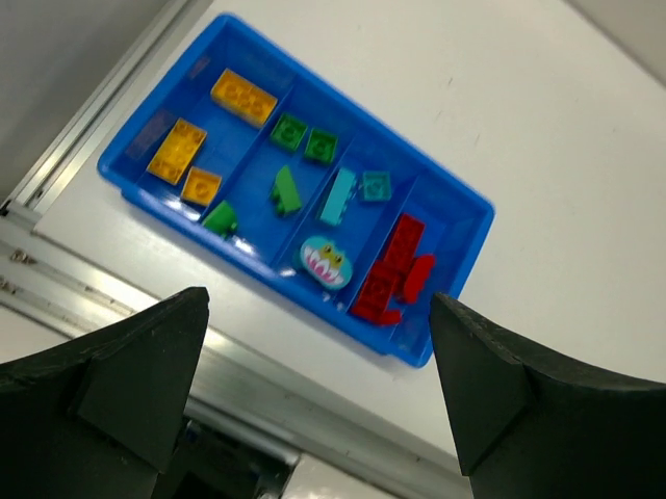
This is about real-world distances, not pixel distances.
point x=374, y=279 ↔ point x=236, y=173 distance ... 0.182 m.
depth at point x=45, y=224 ... 0.392 m.
further back: point x=374, y=279 or point x=652, y=244 ... Point x=652, y=244.
distance camera to point x=641, y=357 ... 0.587 m.
